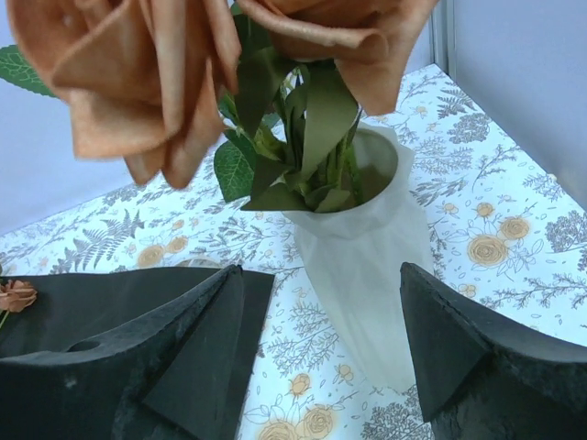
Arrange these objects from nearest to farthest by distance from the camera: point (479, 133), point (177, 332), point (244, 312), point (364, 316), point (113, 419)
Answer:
point (113, 419) < point (177, 332) < point (364, 316) < point (244, 312) < point (479, 133)

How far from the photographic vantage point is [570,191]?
1.433 feet

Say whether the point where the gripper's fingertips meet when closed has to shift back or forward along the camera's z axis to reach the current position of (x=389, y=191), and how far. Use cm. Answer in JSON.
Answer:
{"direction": "forward", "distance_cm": 2.7}

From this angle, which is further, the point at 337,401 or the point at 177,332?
the point at 337,401

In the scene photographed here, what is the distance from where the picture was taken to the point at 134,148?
123 millimetres

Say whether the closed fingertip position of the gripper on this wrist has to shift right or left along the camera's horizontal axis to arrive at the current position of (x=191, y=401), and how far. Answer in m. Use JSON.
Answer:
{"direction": "left", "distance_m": 0.035}

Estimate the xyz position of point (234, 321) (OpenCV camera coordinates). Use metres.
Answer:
(-0.020, 0.035, 0.138)

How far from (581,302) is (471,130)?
264 mm

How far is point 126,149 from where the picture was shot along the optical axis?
12.3cm

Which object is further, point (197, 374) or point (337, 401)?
point (337, 401)

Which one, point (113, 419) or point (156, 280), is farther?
point (156, 280)

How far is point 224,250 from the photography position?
20.44 inches

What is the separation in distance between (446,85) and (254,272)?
0.41m

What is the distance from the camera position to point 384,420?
0.33 meters

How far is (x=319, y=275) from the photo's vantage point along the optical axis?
22.8 centimetres

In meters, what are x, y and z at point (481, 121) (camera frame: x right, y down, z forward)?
(0.256, -0.134, 0.520)

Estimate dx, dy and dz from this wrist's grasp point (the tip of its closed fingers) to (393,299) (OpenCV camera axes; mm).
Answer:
(47, 25, 72)

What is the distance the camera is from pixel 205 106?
11.9 cm

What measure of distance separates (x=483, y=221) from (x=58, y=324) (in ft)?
1.76

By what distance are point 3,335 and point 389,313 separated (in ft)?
1.79

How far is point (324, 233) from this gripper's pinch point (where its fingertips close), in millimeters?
45

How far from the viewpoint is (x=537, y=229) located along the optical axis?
1.295 ft

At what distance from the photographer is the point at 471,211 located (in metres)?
0.44

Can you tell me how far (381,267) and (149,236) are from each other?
1.499 ft

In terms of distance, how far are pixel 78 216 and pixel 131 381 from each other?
27.13 inches

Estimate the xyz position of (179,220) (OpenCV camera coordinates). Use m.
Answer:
(-0.163, 0.001, 0.585)

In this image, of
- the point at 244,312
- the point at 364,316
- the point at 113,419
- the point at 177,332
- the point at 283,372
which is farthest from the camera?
the point at 244,312
